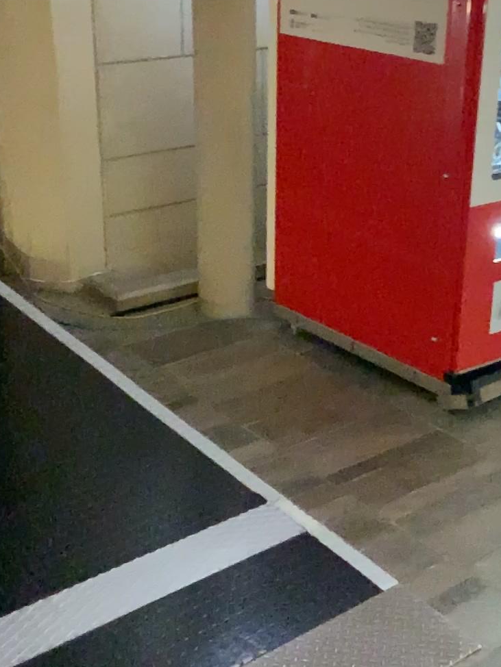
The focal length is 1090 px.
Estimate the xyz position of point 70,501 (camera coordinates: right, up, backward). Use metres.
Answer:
(-0.45, -0.42, -2.78)

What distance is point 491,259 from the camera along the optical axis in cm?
325

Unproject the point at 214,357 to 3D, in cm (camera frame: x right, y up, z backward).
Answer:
(-12, -8, -369)

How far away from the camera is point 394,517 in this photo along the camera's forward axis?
279 centimetres

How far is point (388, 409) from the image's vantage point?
335cm

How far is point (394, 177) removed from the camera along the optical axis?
129 inches

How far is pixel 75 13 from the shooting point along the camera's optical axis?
389 centimetres

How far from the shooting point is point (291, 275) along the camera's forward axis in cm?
375

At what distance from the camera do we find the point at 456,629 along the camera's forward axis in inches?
93.5

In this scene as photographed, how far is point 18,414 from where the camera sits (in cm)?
315

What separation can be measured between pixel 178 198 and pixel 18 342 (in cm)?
116

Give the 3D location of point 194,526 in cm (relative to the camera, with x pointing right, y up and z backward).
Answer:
(-14, -47, -269)

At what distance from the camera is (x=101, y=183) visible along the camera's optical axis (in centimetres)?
418
